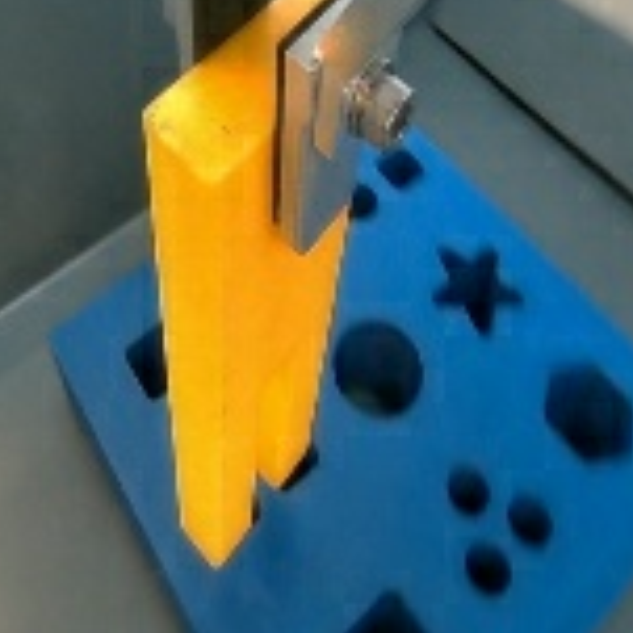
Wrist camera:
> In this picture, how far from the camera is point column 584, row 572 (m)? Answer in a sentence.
Point column 584, row 572 is at a depth of 0.28 m.
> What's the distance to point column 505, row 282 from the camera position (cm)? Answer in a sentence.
The distance from the camera to point column 505, row 282 is 35 cm.
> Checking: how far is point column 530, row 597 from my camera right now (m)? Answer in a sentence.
Point column 530, row 597 has a depth from the camera of 0.28 m.
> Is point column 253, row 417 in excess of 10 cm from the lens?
yes
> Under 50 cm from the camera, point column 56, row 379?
yes
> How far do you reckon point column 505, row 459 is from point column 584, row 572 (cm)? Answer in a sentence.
The distance from point column 505, row 459 to point column 584, row 572 is 5 cm.
